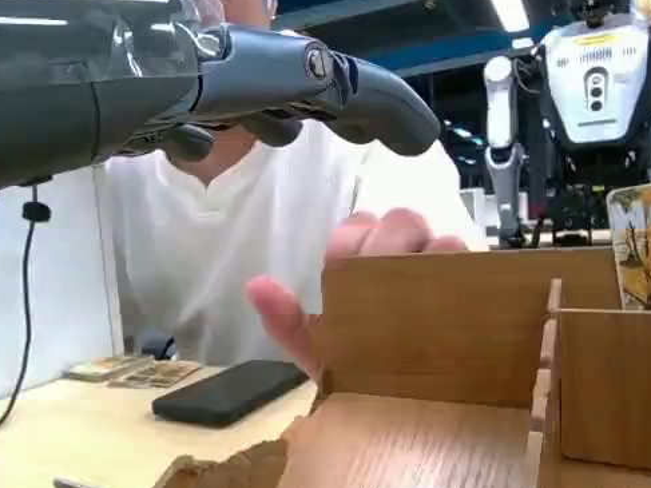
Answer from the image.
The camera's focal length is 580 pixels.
Could you estimate how far pixel [509, 185] is from the camera? (in meters) Digits only.

1.98

Could you estimate how far pixel [632, 146] is from the camera? (in meters) Digits only.

1.83

Could you estimate how far pixel [290, 388] is from the camera? (in meters) Digits only.

0.52

Could you estimate how far pixel [11, 199] is from the camera? (in meters) Digits only.

0.57

